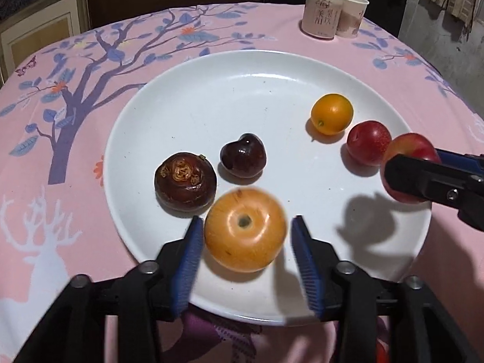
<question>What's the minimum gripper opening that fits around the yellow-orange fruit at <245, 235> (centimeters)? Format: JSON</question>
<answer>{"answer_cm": 4.2}</answer>
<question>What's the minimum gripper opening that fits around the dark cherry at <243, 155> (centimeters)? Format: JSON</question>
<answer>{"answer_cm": 3.2}</answer>
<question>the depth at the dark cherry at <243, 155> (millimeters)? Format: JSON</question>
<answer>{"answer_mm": 161}</answer>
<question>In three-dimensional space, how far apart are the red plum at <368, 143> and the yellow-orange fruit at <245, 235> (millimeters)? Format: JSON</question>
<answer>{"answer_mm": 121}</answer>
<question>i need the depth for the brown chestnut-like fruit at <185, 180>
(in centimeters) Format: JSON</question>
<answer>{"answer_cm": 14.5}</answer>
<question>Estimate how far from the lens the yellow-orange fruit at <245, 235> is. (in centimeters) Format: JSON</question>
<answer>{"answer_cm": 10.8}</answer>
